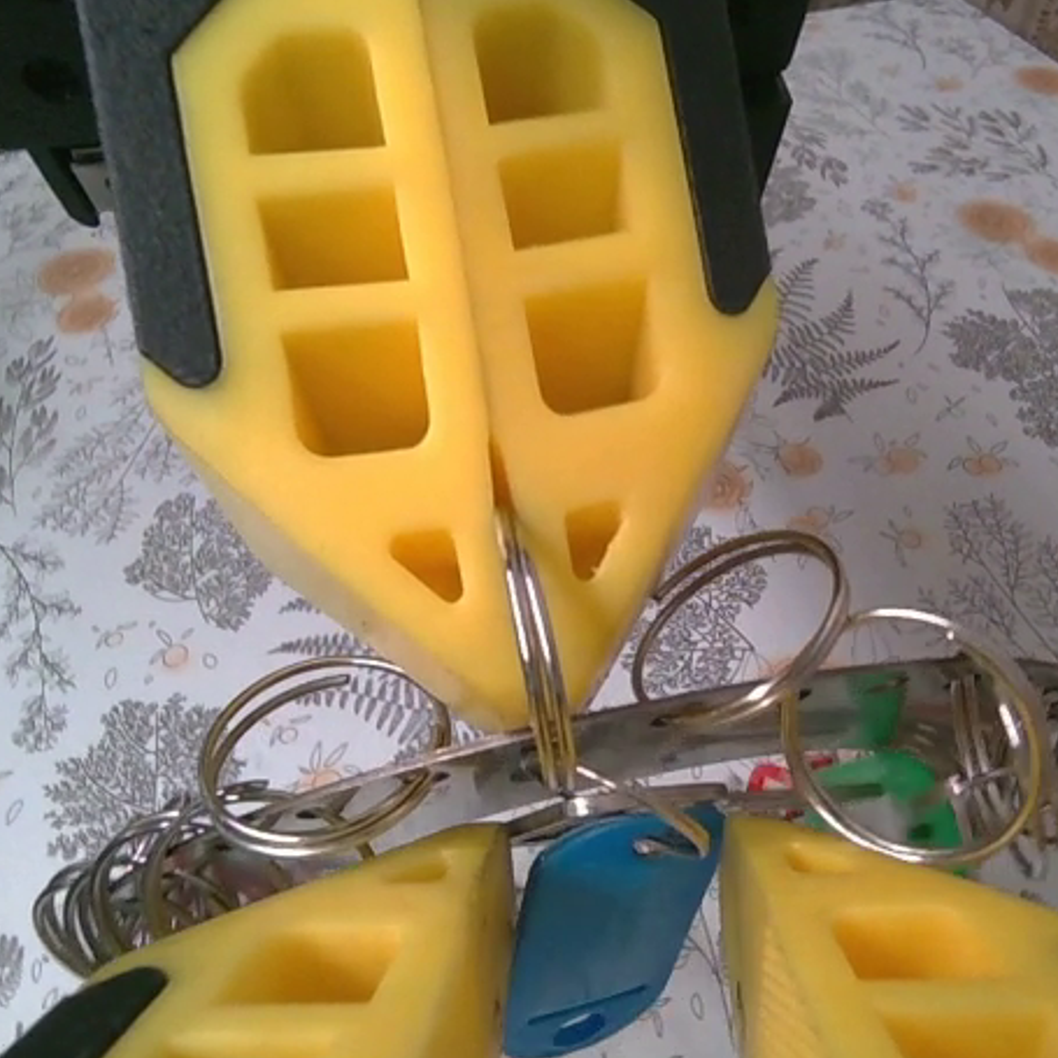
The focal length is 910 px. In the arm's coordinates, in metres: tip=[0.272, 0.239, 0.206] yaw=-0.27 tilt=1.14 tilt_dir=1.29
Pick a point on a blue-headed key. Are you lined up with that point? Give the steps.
Blue-headed key: at (601, 935)
Where the gripper would land if lowered vertically: (618, 861)
Offset right in the image: about -0.001 m
Offset up in the image: about -0.004 m
Image right, in the arm's axes = (cos(yaw), sin(yaw)) = (cos(-0.27), sin(-0.27)) = (0.964, -0.267)
Image up, in the arm's axes = (-sin(yaw), cos(yaw)) = (0.267, 0.964)
Move = offset right * image right + offset up * image up = -0.001 * (0.964, -0.267) + (-0.004) * (0.267, 0.964) = (-0.002, -0.004) m
Target = tip + move = (0.272, 0.239) + (-0.002, -0.004) = (0.270, 0.235) m
Length of the move = sqrt((-0.002)^2 + (-0.004)^2) = 0.004 m
Lined up (within 0.02 m)? 0.004 < 0.02, so yes
